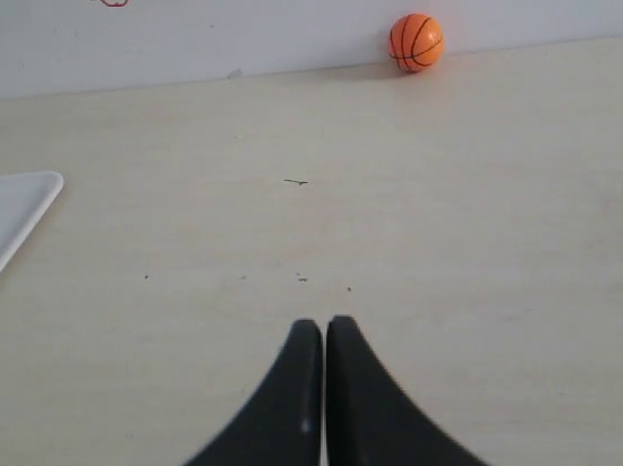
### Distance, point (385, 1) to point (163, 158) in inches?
Approximately 11.9 in.

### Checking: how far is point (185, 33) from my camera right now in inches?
Approximately 26.0 in.

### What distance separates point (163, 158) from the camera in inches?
Approximately 21.3 in.

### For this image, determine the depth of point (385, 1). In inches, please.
Approximately 24.2 in.

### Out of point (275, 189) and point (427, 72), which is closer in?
Point (275, 189).

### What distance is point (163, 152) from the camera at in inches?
Approximately 21.8 in.

